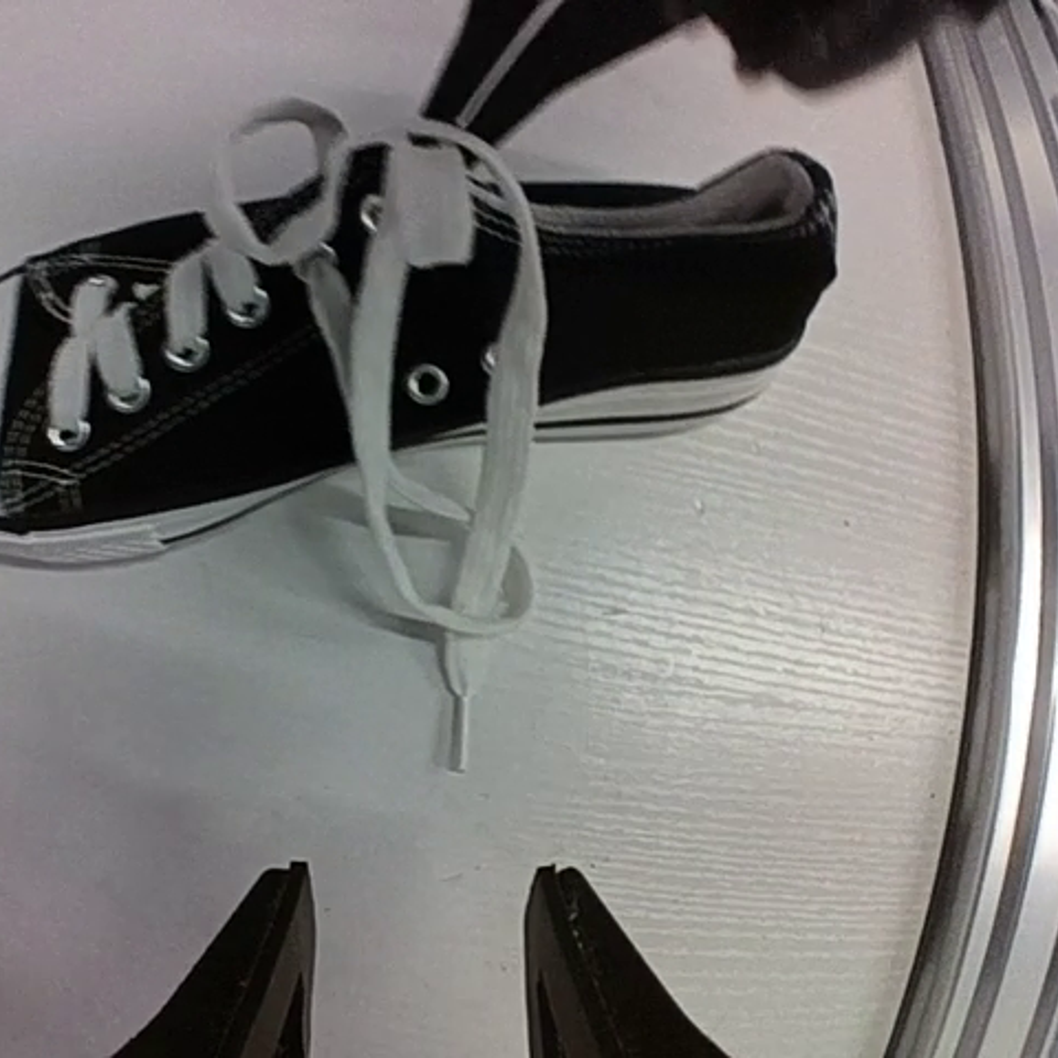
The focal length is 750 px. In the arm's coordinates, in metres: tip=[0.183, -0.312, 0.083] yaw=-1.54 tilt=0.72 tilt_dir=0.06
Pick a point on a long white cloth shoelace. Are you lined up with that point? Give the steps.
Long white cloth shoelace: pixel (426, 230)
Spot straight below the gripper: (440, 819)
Gap right in the image ≈ -0.001 m
Gap up in the image ≈ 0.100 m
Image right, in the arm's axes = (cos(yaw), sin(yaw)) = (cos(-1.54), sin(-1.54)) = (0.031, -1.000)
Image up, in the arm's axes = (-sin(yaw), cos(yaw)) = (1.000, 0.031)
Move = gap right · image right + gap up · image up = -0.001 · (0.031, -1.000) + 0.100 · (1.000, 0.031) = (0.100, 0.004) m
New position = tip + move = (0.183, -0.312) + (0.100, 0.004) = (0.283, -0.308) m
Length of the move = √(0.100² + 0.004²) = 0.100 m
Lined up (within 0.02 m)? 0.100 ≥ 0.02, so no
